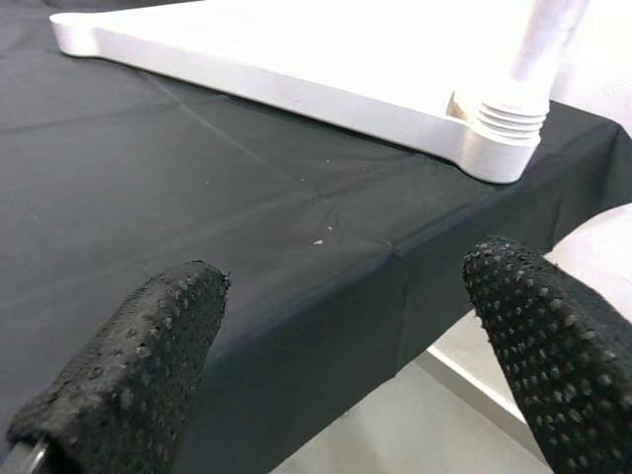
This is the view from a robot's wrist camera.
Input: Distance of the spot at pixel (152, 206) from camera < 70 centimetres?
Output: yes
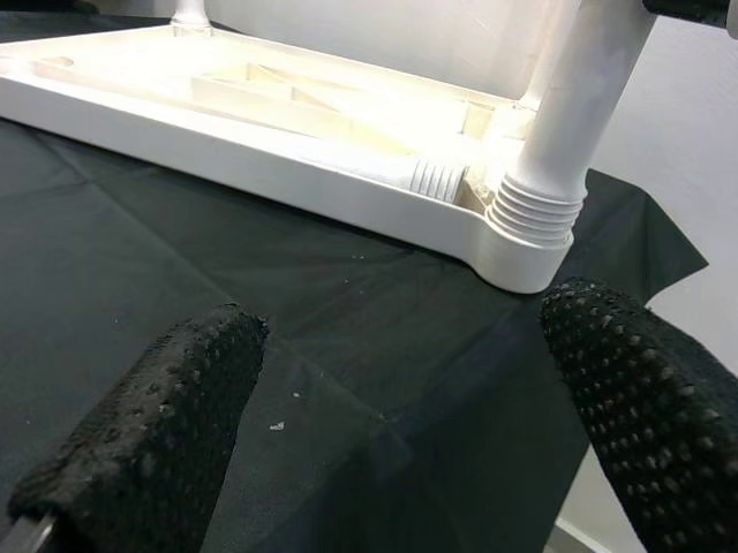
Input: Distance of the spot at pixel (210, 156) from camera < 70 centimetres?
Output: yes
